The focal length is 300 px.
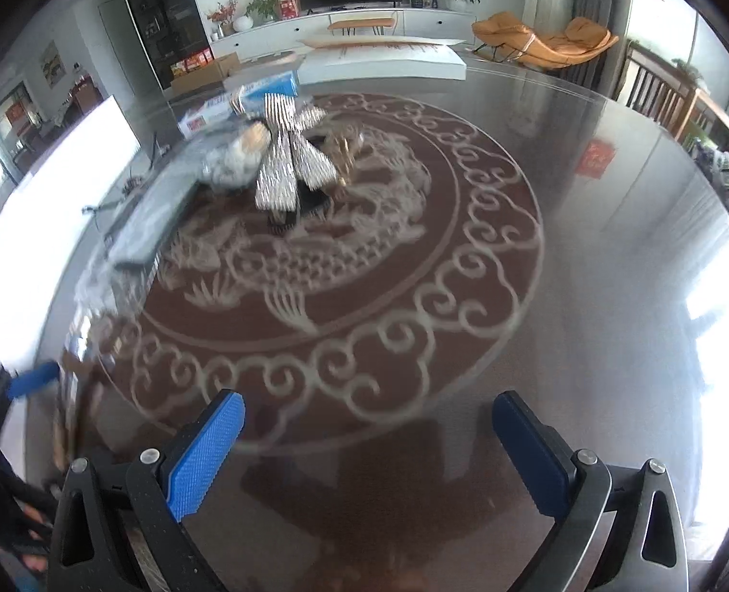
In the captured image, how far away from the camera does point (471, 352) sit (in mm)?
147

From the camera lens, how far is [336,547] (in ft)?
0.35

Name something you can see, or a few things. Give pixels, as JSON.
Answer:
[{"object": "white box", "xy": [385, 62]}, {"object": "glass table", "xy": [577, 290]}]

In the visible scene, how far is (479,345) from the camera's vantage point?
148 millimetres

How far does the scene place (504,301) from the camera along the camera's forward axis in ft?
0.51

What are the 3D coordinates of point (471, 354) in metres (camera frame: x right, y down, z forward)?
(0.057, 0.031, 0.146)

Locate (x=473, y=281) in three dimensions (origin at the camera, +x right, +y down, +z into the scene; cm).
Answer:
(6.5, -0.9, 16.3)

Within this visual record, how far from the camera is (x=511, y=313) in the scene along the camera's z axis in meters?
0.15

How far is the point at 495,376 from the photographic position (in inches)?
5.50

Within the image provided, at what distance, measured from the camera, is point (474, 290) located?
0.529 ft

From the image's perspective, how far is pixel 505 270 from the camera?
6.50 inches
